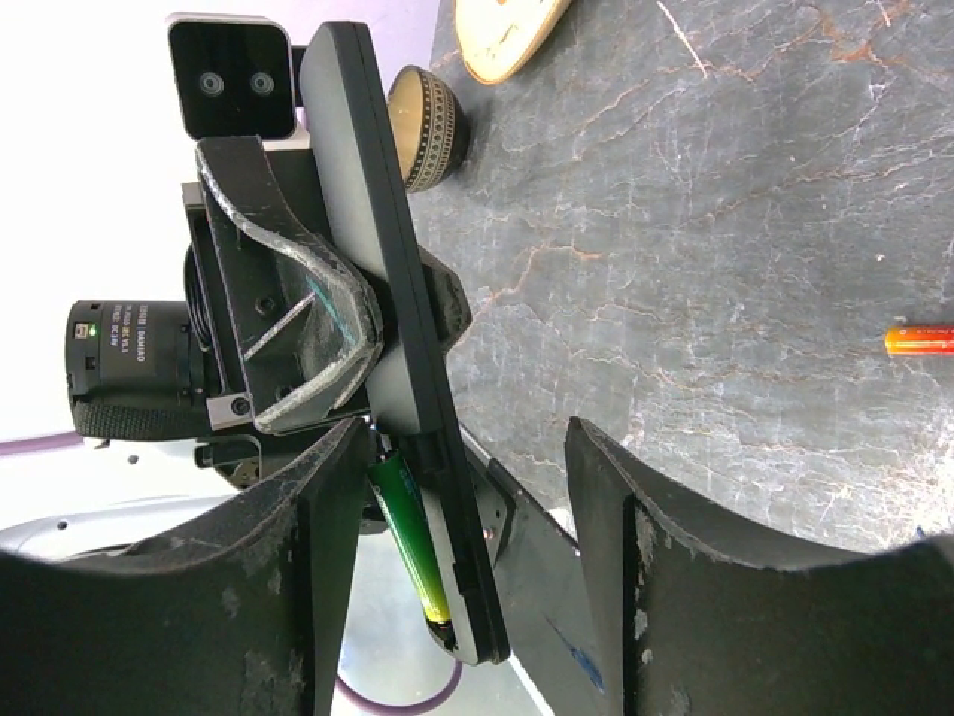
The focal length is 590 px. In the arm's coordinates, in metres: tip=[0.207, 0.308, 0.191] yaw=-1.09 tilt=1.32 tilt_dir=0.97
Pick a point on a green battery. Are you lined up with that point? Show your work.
Green battery: at (392, 484)
Spot straight below the gripper: (465, 430)
Offset right in the image ~ -0.005 m
Offset up in the image ~ -0.013 m
Image right, in the arm's axes = (cos(yaw), sin(yaw)) = (cos(-1.09), sin(-1.09)) = (0.462, -0.887)
Image up, in the arm's axes = (-sin(yaw), cos(yaw)) = (0.887, 0.462)
Move = offset right * image right + offset up * image up = -0.005 * (0.462, -0.887) + (-0.013) * (0.887, 0.462) = (-0.014, -0.002) m
Goal = tip + move = (0.207, 0.308) + (-0.014, -0.002) = (0.193, 0.306) m
Length of the move = sqrt((-0.014)**2 + (-0.002)**2) = 0.014 m
Lined up (within 0.02 m)? 0.014 < 0.02, so yes
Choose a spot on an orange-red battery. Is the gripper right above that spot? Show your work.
Orange-red battery: at (905, 339)
Spot straight below the gripper: (465, 430)
Offset right in the image ~ 0.026 m
Offset up in the image ~ 0.033 m
Image right, in the arm's axes = (cos(yaw), sin(yaw)) = (cos(-1.09), sin(-1.09)) = (0.462, -0.887)
Image up, in the arm's axes = (-sin(yaw), cos(yaw)) = (0.887, 0.462)
Move = offset right * image right + offset up * image up = 0.026 * (0.462, -0.887) + 0.033 * (0.887, 0.462) = (0.041, -0.008) m
Goal = tip + move = (0.207, 0.308) + (0.041, -0.008) = (0.248, 0.300) m
Length of the move = sqrt(0.041**2 + (-0.008)**2) = 0.042 m
Lined up (within 0.02 m)? 0.042 >= 0.02, so no
